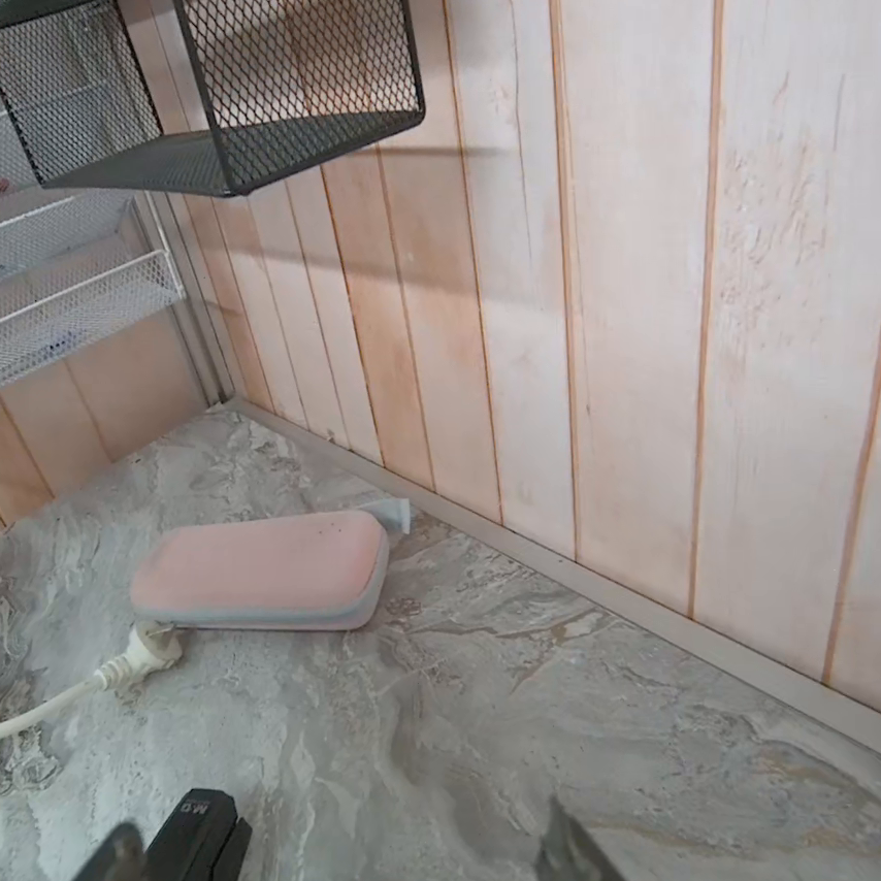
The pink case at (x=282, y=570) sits 0.434 m from the camera.
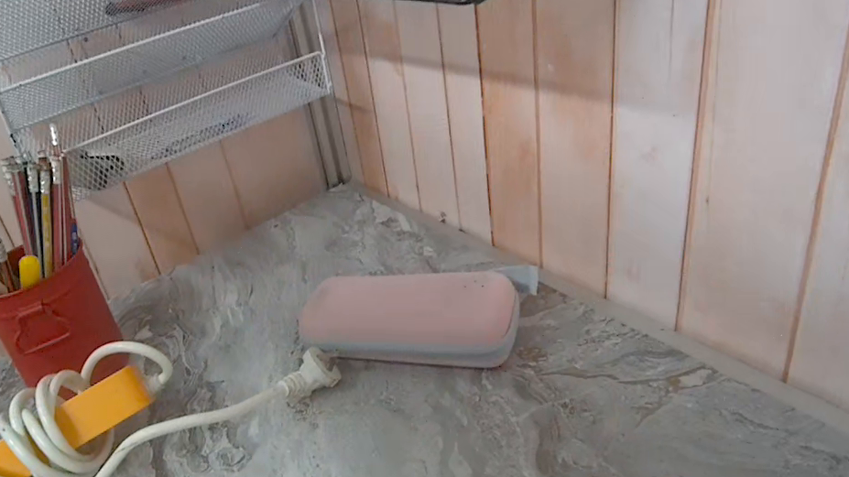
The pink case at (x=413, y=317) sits 0.474 m from the camera.
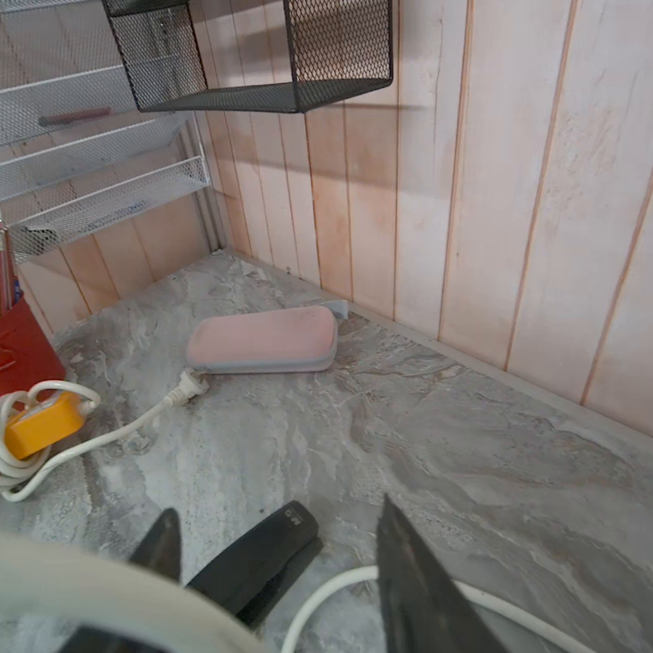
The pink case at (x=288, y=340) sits 0.437 m from the camera.
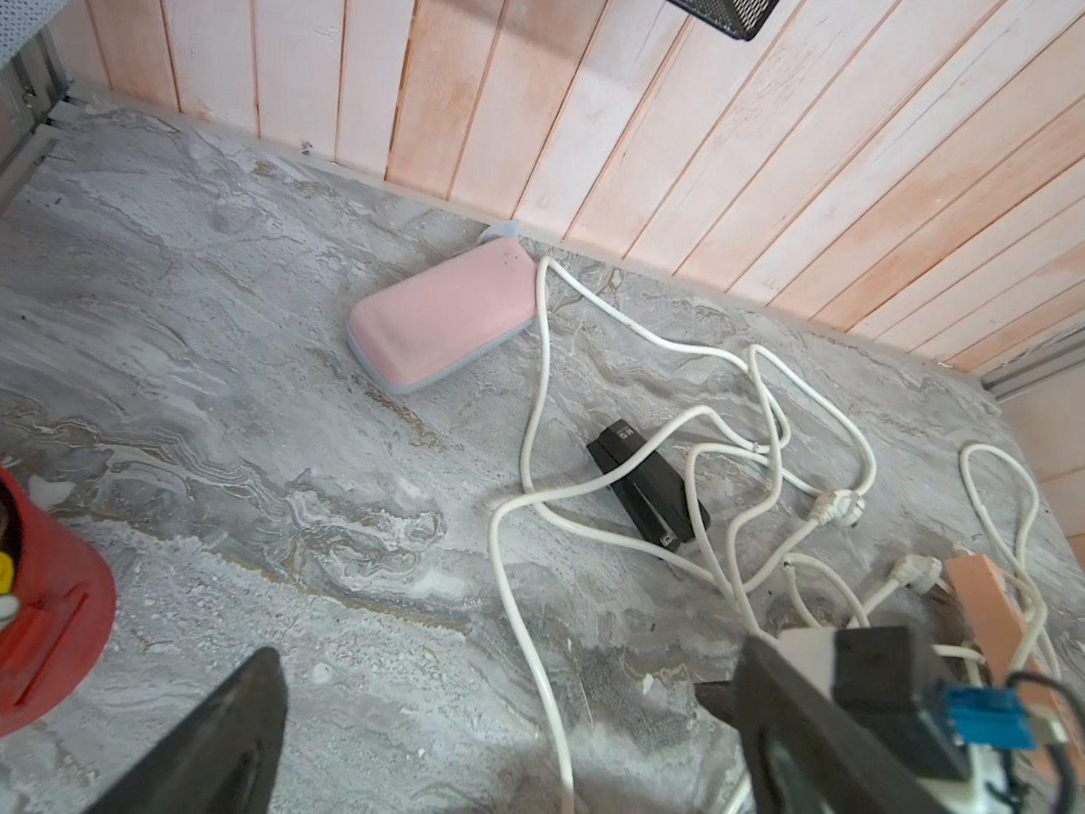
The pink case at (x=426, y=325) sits 0.364 m from the camera.
